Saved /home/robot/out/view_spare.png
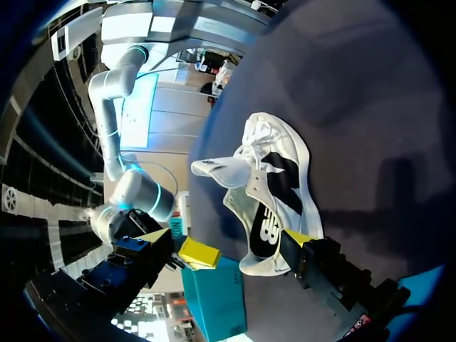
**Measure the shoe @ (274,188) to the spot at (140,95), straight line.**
214 cm

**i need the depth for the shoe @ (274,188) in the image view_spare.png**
19 cm

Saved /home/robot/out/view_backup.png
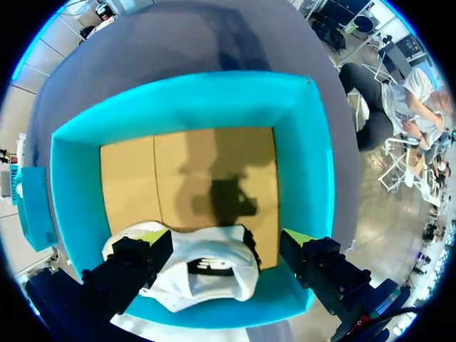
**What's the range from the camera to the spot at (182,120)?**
20 cm

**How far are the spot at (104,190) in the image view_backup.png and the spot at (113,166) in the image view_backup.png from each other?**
6 cm

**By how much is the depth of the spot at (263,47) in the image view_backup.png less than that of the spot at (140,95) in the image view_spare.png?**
133 cm

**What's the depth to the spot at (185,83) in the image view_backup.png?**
11 cm

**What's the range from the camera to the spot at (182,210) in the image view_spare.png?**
173 cm

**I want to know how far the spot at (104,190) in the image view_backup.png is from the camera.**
24 cm

